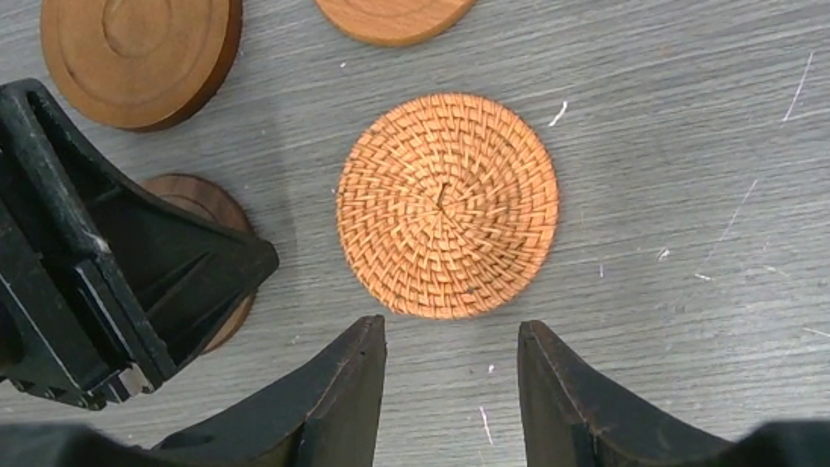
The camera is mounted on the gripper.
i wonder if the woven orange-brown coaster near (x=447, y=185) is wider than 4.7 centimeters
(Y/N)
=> Y
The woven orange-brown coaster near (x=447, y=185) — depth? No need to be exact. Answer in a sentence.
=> From the viewpoint of this photo, the woven orange-brown coaster near (x=447, y=185) is 26 centimeters away.
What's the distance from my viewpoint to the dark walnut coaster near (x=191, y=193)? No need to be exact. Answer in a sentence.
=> Relative to the camera, the dark walnut coaster near (x=191, y=193) sits at a depth of 28 centimeters.
